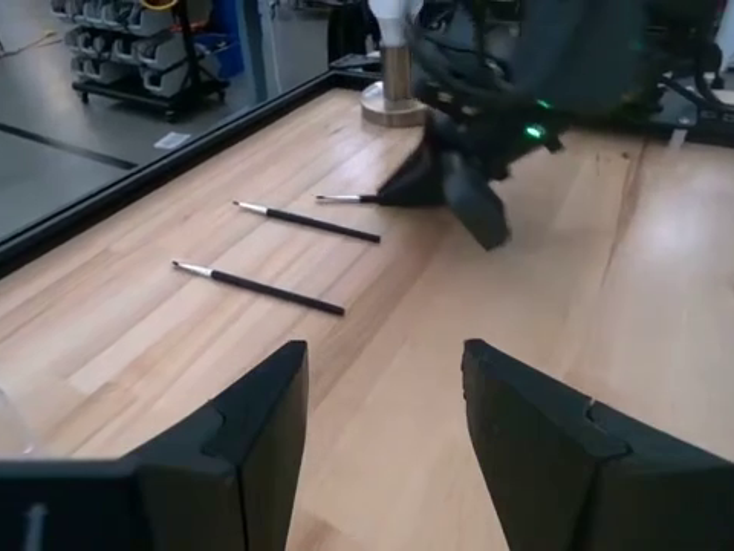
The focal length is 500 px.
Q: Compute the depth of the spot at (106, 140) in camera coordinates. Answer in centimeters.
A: 272.7 centimeters
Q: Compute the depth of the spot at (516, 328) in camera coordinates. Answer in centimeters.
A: 31.3 centimeters
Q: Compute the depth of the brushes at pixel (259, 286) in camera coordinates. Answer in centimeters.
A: 34.4 centimeters
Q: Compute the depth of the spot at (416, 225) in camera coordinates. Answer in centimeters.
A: 40.6 centimeters
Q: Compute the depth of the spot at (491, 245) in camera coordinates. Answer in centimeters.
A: 34.2 centimeters
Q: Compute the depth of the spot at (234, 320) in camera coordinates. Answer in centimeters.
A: 32.1 centimeters
